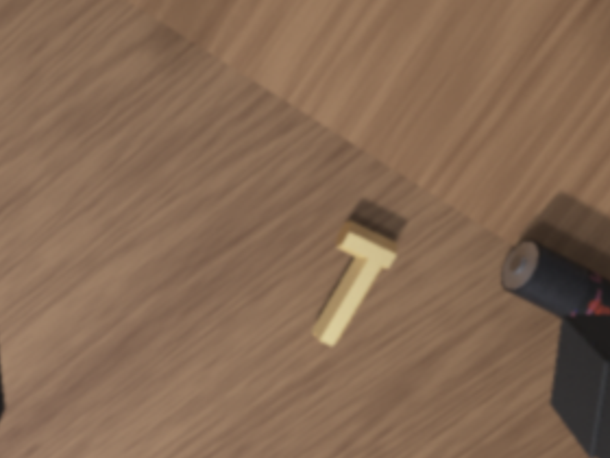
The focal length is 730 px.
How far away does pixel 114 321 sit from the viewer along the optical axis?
247 mm

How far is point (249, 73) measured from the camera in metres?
0.223

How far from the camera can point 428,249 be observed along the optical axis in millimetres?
252

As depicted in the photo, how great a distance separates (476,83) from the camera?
0.234 meters

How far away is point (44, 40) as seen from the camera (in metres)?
0.212

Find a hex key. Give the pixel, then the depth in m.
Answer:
[356,278], 0.243 m

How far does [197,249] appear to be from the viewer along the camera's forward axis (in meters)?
0.242

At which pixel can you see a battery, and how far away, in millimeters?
(598, 295), 245 millimeters

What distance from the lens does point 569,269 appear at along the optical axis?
0.243 metres
